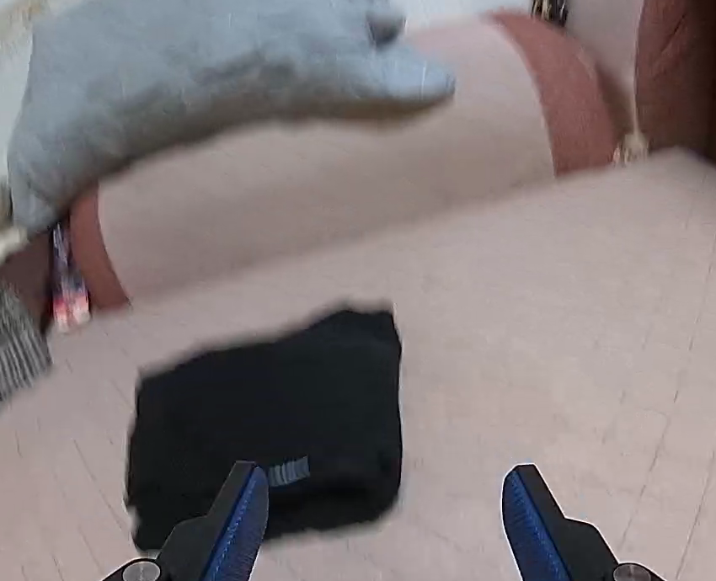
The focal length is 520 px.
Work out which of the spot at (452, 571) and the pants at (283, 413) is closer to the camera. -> The spot at (452, 571).
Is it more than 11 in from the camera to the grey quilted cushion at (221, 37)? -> Yes.
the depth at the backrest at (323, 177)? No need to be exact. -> 26 in.
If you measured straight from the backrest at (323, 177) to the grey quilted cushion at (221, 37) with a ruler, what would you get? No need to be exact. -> 9 in.
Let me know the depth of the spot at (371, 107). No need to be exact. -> 24 in.
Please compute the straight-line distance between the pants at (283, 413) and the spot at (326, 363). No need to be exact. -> 2 in.
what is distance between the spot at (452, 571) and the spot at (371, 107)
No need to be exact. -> 21 in.
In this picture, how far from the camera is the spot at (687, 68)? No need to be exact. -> 22 in.
